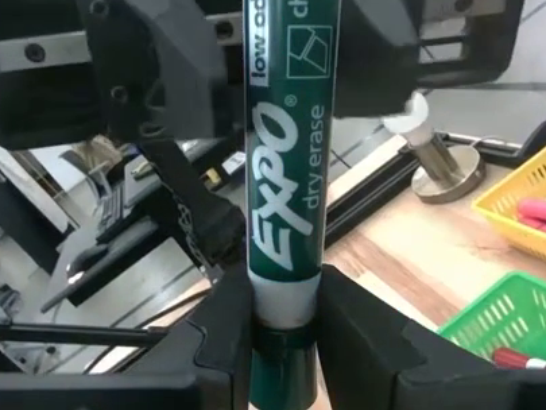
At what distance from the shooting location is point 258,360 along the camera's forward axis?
3.65 inches

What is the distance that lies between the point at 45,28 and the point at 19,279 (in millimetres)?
4185

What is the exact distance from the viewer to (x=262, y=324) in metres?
0.09

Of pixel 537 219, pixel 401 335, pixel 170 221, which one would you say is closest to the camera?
pixel 401 335

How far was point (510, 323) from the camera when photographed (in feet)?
1.23

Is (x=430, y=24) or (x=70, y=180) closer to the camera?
(x=430, y=24)

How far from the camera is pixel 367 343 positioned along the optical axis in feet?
0.23

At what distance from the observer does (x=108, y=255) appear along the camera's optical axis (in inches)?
40.44

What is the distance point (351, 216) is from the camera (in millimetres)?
665

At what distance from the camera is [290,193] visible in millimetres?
82

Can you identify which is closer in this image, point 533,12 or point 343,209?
point 343,209

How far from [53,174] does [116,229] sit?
10.856 feet

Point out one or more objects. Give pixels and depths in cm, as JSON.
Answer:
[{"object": "green marker", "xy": [282, 231], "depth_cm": 8.4}, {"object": "dark green cap", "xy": [283, 372], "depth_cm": 9.2}]

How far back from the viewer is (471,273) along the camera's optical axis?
47.1 cm

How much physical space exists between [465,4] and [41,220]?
13.438 ft

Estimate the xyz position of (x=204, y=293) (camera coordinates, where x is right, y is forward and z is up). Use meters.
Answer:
(-0.117, 0.732, -0.149)

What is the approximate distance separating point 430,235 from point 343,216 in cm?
15.1

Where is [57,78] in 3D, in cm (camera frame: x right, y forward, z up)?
(-6.6, 12.8, 3.8)
